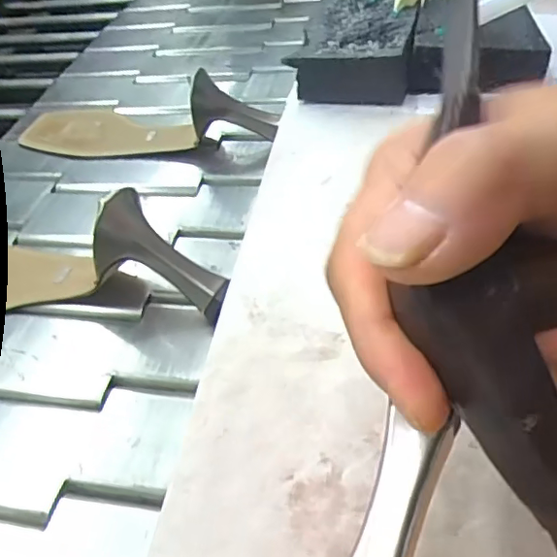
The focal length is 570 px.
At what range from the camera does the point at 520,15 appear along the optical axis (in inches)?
14.52

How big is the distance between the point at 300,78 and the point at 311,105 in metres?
0.020

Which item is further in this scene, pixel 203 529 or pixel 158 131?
pixel 158 131

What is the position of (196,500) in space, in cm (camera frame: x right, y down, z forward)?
(-3.0, 8.2, 21.1)

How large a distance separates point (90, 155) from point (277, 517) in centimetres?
39.0

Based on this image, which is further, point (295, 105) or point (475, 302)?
point (295, 105)

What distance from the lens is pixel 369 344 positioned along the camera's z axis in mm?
141

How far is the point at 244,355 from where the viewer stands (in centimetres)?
25.5

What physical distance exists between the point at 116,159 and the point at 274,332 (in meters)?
0.296

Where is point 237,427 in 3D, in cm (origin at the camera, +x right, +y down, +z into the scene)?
(-1.7, 6.1, 23.1)

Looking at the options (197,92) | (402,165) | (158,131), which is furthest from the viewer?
(158,131)

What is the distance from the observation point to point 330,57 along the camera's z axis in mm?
385

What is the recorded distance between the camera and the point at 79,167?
48.6cm

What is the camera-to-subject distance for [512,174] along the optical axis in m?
0.115

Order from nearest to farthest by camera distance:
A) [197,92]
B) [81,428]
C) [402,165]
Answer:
[402,165]
[81,428]
[197,92]

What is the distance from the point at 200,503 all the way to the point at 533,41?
35.3 centimetres

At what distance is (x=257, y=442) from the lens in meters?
0.225

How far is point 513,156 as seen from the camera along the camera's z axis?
0.116 m

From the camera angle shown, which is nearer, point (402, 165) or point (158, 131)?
point (402, 165)

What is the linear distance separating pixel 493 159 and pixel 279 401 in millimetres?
149

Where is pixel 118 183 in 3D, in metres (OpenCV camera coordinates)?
(-0.132, -0.078, 0.468)

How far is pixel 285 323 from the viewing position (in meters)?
0.265

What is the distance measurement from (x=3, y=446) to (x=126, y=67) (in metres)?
0.479
